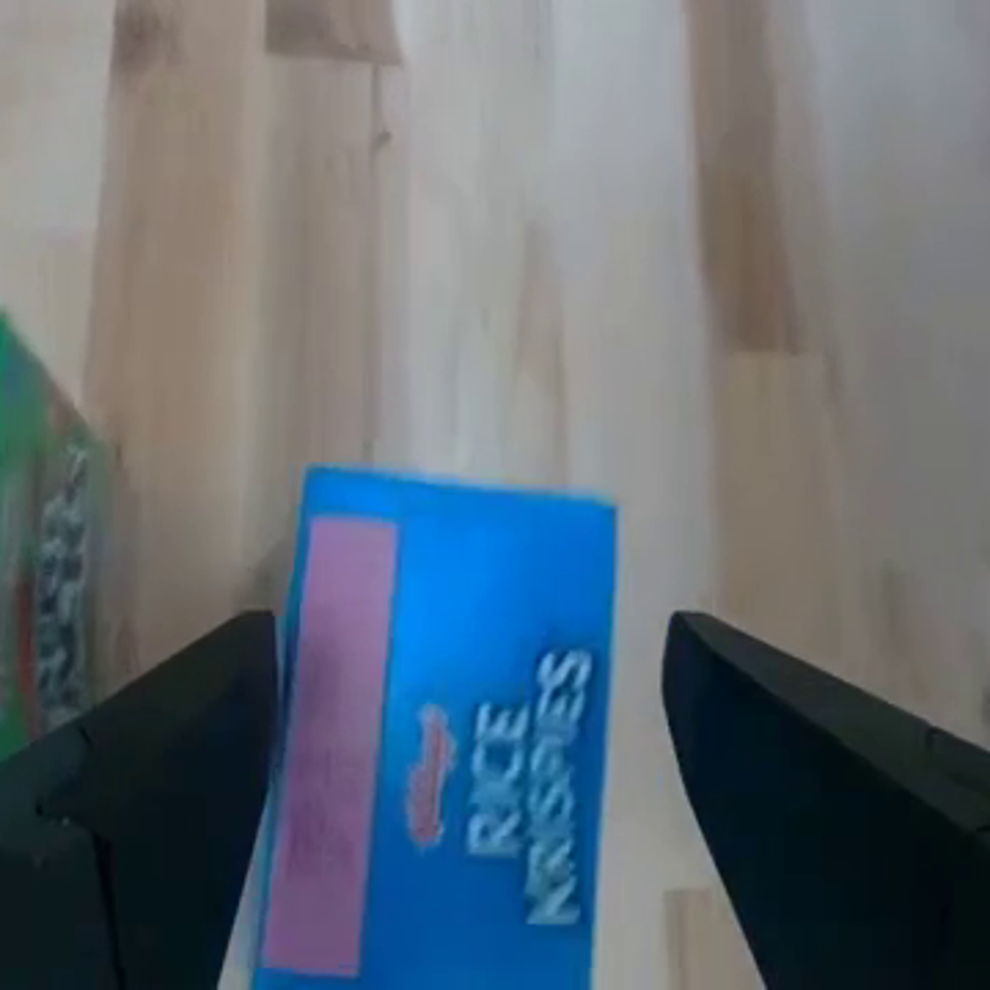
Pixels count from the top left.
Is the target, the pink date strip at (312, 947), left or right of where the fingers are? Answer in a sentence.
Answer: The side of the gripper that the pink date strip at (312, 947) is on is the left.
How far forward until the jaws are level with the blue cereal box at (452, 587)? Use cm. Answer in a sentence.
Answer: Ignoring sideways offset, the blue cereal box at (452, 587) is ahead of the fingertips along the gripper's axis by 0.6 cm.
